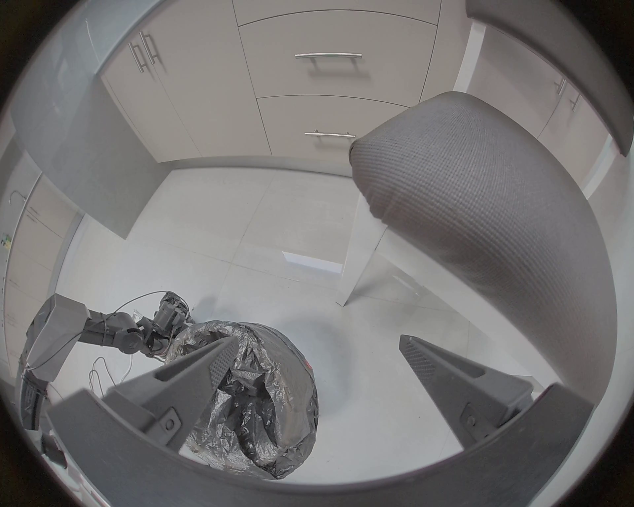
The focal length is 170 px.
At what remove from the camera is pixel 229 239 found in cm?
57.4

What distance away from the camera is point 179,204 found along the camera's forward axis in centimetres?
67.6

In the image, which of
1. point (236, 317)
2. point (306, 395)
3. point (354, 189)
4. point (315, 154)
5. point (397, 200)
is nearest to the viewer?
point (397, 200)

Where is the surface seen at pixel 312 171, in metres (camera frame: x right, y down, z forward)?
(-0.019, -0.350, 0.688)

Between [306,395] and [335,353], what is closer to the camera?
[306,395]

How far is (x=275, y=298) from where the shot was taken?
483 millimetres

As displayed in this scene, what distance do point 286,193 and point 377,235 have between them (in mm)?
588

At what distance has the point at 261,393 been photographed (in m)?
0.241

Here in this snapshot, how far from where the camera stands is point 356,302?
18.39 inches

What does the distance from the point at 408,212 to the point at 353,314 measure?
1.440 ft

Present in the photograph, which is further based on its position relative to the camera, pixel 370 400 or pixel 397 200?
pixel 370 400

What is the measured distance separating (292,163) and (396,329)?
2.372ft

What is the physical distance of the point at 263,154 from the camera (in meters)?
0.588

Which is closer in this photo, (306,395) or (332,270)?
(306,395)

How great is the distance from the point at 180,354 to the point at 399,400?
1.714 feet

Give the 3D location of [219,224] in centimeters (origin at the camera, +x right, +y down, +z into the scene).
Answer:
(-38.1, -11.2, 60.6)

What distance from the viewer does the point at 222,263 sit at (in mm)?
537

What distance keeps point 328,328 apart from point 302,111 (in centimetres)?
61.9

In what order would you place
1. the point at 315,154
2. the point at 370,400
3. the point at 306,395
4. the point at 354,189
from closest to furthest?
the point at 306,395 → the point at 370,400 → the point at 315,154 → the point at 354,189

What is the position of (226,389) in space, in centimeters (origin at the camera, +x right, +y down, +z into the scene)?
(-17.6, 26.4, 25.1)

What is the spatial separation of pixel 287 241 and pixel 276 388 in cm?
43.8

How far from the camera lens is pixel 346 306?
464 mm

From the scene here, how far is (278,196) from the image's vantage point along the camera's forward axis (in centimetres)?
64.3
